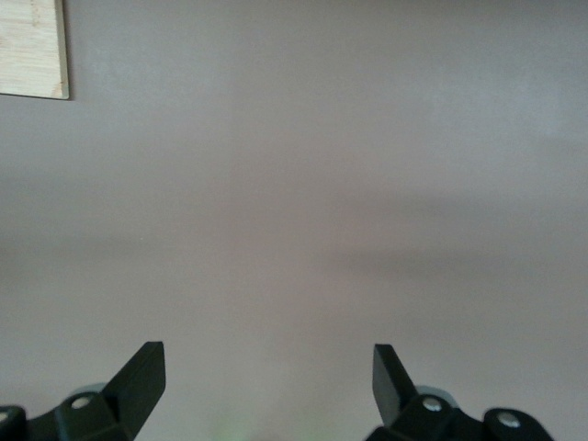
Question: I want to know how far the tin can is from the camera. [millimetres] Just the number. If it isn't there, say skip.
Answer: skip

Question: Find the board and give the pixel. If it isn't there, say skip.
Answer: [33, 48]

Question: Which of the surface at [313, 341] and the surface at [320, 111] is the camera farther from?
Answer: surface at [313, 341]

